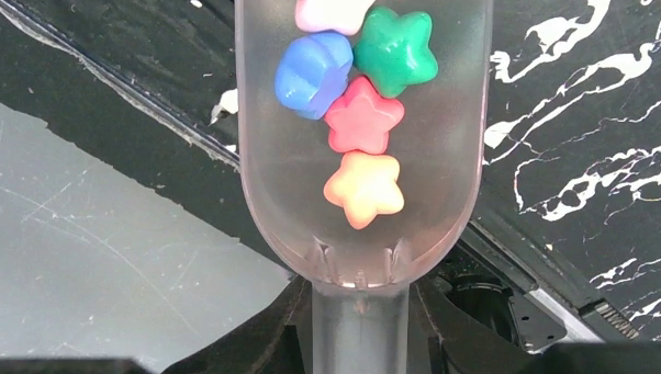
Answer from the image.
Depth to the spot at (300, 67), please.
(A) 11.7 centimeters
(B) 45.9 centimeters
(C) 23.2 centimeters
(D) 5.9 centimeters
A

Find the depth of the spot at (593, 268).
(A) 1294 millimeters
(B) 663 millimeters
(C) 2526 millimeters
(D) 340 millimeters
D

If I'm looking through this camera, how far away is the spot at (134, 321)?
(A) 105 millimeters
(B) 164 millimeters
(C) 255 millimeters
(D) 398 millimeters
D

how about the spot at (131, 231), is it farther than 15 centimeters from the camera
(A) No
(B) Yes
B

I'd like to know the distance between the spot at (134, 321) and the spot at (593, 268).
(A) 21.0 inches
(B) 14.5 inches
B

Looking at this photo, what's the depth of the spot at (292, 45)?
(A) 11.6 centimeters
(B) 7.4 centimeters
A

